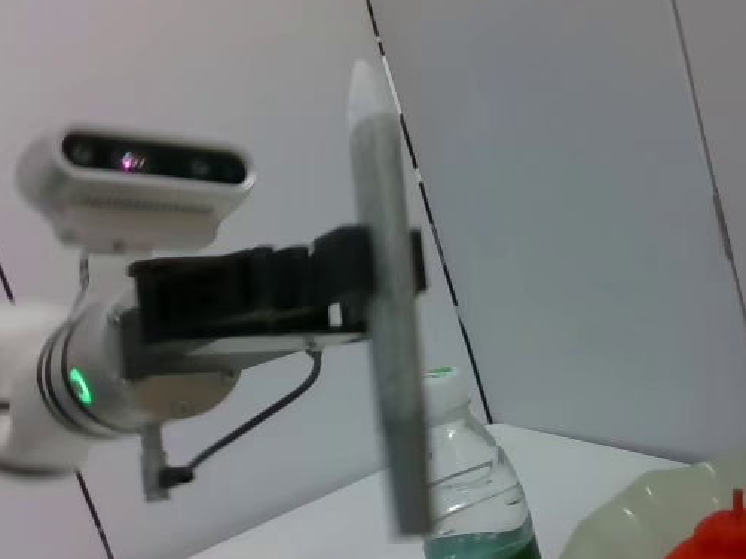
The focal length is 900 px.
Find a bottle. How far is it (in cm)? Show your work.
Location: (483, 553)
Opposite edges: (423, 549), (529, 519)
Size in the image = √((529 − 423)² + (549 − 519)²) = 110 px
Real size ≈ 5.7 cm
Distance = focal length × real size / size in the image = 900 × 5.7 / 110 = 46.6 cm
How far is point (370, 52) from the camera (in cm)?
94.0
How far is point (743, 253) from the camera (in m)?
0.612
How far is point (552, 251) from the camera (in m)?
0.803
